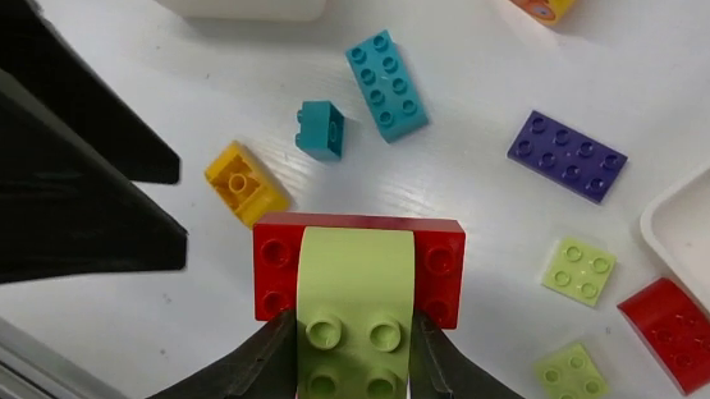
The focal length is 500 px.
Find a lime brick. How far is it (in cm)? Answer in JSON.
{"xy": [353, 306], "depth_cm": 13.3}
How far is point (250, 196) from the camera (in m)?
0.346
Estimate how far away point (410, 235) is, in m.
0.144
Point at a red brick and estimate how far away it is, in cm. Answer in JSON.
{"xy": [441, 265], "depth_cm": 14.9}
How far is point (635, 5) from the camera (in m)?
0.306
